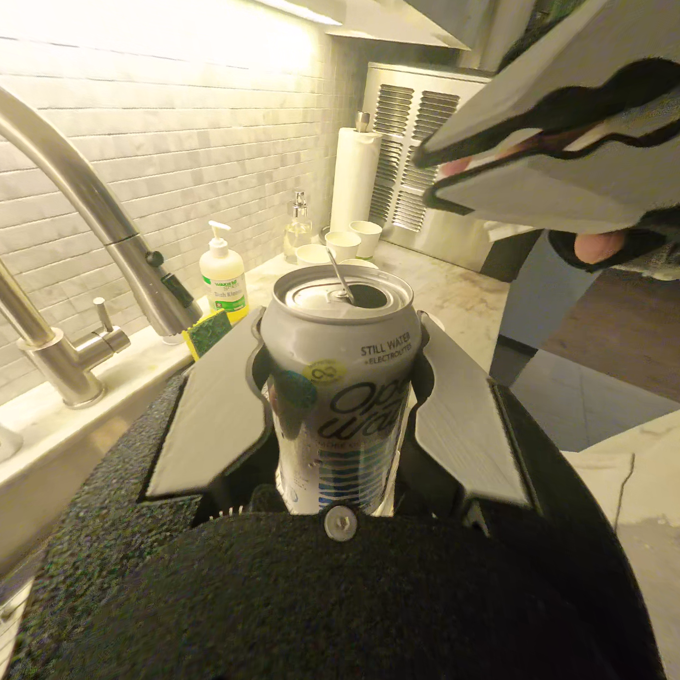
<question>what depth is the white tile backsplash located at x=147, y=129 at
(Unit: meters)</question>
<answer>0.426 m</answer>
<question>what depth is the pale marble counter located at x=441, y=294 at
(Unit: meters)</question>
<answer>0.776 m</answer>
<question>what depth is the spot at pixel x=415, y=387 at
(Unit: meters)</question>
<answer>0.108 m</answer>
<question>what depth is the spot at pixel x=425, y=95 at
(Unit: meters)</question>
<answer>0.715 m</answer>
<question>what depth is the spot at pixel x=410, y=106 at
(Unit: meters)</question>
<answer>0.743 m</answer>
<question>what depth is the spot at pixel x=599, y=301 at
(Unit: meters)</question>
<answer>2.674 m</answer>
